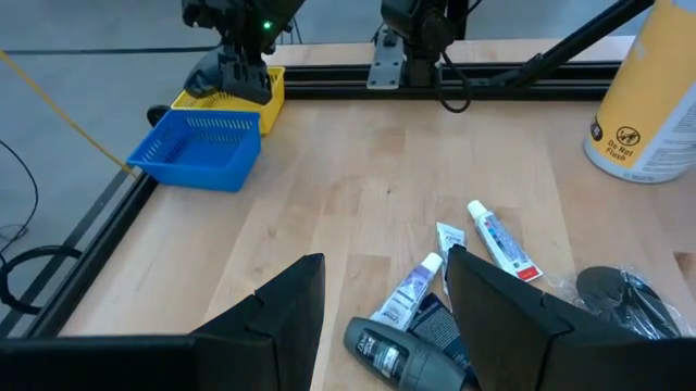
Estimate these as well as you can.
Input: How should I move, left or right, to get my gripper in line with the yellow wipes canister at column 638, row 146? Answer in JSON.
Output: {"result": "right"}
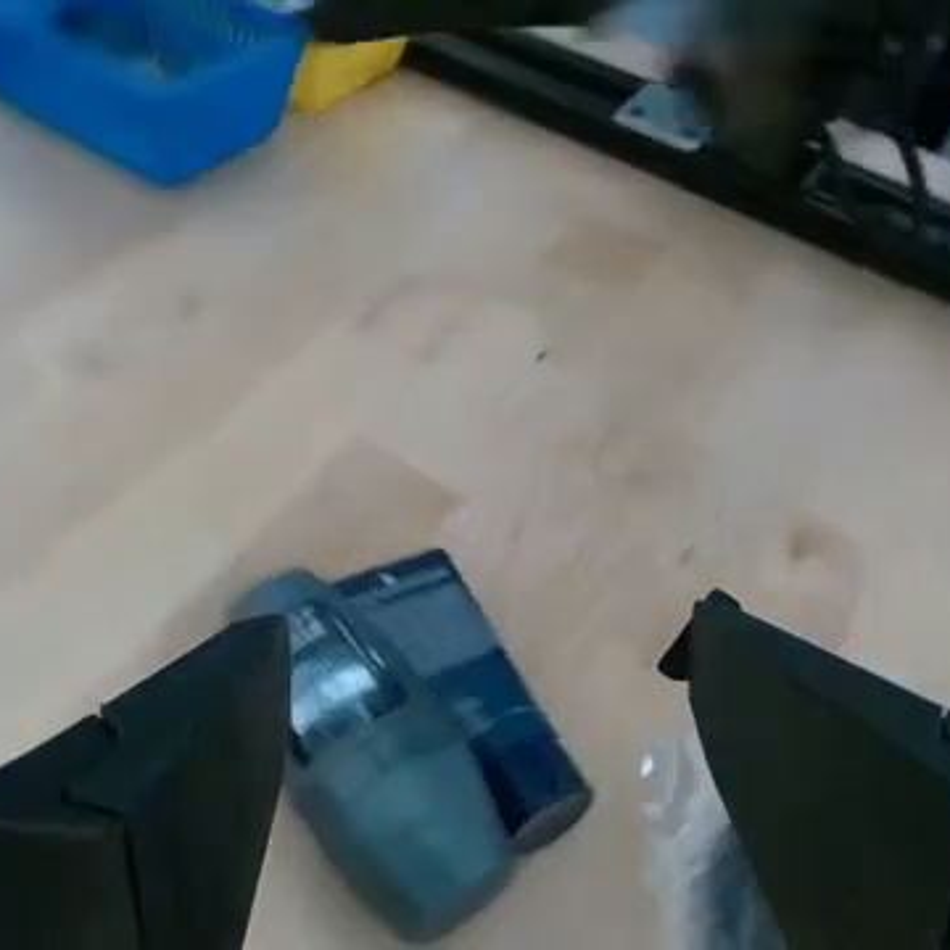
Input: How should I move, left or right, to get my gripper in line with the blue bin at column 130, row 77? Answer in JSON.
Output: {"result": "left"}
